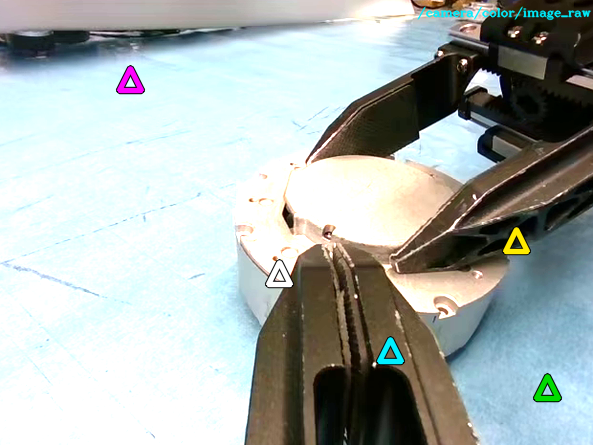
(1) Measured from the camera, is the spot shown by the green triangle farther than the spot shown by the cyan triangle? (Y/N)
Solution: Y.
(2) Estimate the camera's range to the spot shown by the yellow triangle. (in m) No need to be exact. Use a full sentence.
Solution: In this image, the depth of the spot shown by the yellow triangle is roughly 0.10 m.
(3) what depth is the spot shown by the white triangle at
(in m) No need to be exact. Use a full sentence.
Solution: The distance from the camera to the spot shown by the white triangle comes out to 0.11 m.
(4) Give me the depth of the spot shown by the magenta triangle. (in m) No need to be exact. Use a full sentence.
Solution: The spot shown by the magenta triangle sits 0.39 m from the camera.
